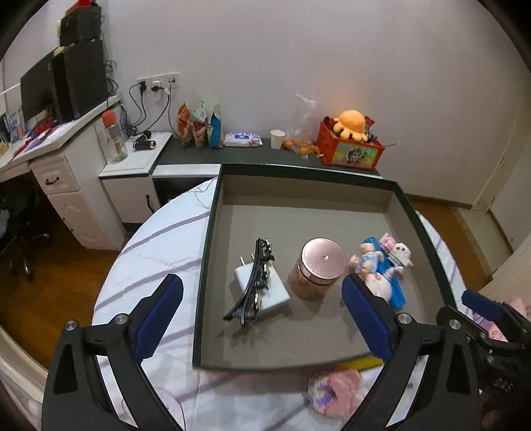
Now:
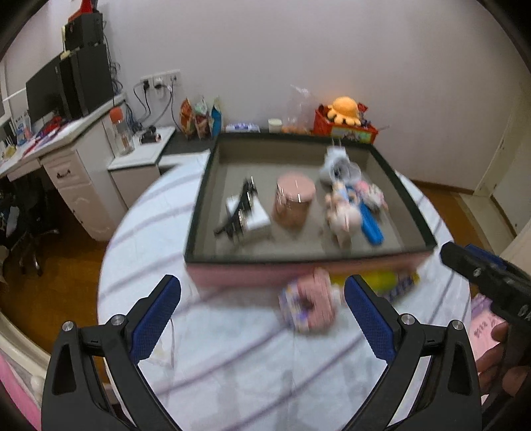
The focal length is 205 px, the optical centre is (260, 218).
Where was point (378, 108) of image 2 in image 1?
[385, 122]
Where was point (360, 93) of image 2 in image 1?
[366, 104]
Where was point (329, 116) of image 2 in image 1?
[335, 130]
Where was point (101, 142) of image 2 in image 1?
[93, 147]
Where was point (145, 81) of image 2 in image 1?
[142, 82]
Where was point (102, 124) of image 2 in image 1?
[94, 128]
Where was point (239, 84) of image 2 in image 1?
[242, 90]
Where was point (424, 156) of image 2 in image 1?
[426, 171]
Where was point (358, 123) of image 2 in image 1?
[365, 139]
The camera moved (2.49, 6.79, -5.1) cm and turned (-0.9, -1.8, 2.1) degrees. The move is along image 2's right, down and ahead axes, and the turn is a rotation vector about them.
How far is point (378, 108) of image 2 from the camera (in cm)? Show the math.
Same point in image 1: (385, 122)
Lens distortion: too large to triangulate
Depth: about 102.9 cm
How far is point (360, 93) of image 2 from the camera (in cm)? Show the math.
Same point in image 1: (366, 104)
Lens distortion: too large to triangulate
Depth: about 96.6 cm
